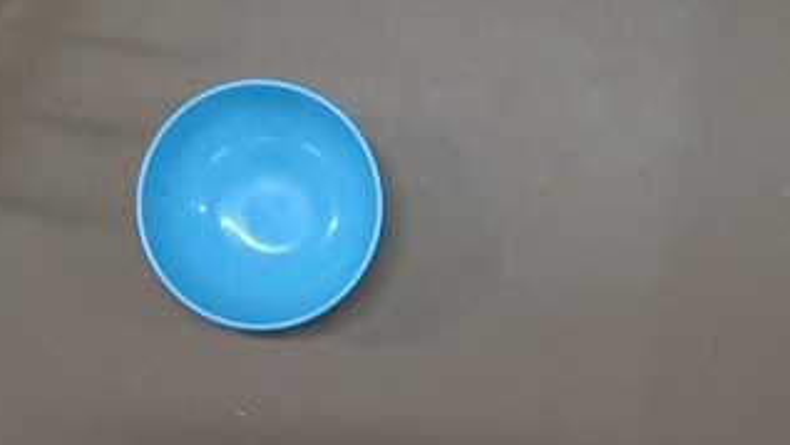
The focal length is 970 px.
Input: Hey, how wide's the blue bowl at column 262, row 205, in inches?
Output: I'd say 5 in.
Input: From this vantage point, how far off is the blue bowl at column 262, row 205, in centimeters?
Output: Its depth is about 56 cm.
